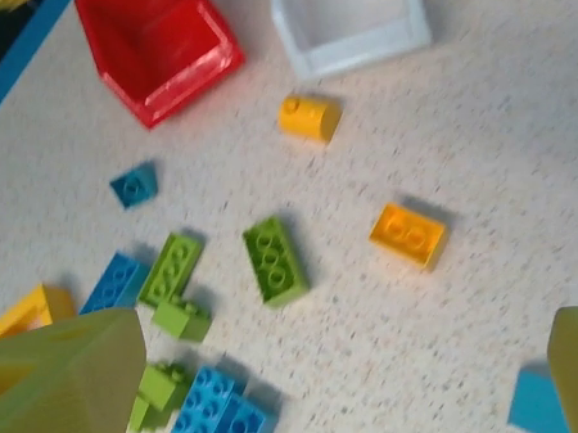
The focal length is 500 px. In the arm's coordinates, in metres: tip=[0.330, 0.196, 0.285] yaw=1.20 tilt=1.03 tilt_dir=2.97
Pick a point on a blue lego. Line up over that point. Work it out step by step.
Blue lego: pixel (120, 284)
Spot straight below the gripper: (482, 408)
Error right in the picture ~ -0.283 m
Error up in the picture ~ 0.099 m
Picture right, in the arm's axes = (cos(yaw), sin(yaw)) = (cos(1.20), sin(1.20)) = (0.362, 0.932)
Picture up, in the arm's axes = (-sin(yaw), cos(yaw)) = (-0.932, 0.362)
Move = error right * picture right + error up * picture up = -0.283 * (0.362, 0.932) + 0.099 * (-0.932, 0.362) = (-0.195, -0.228) m
Goal = tip + move = (0.330, 0.196) + (-0.195, -0.228) = (0.135, -0.032) m
Distance to move = sqrt((-0.195)**2 + (-0.228)**2) = 0.300 m
Lined up before the move (within 0.02 m)? 0.300 >= 0.02, so no
